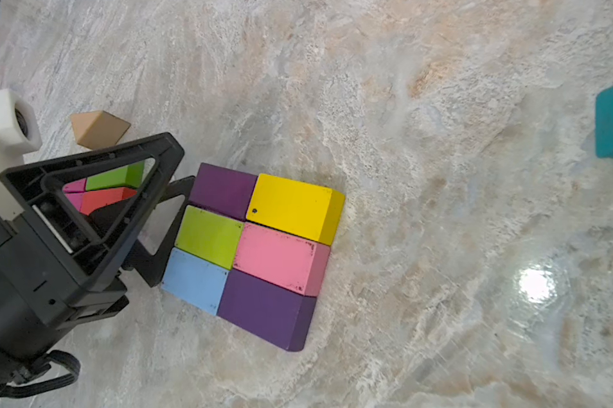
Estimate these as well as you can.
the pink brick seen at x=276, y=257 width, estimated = 1 in
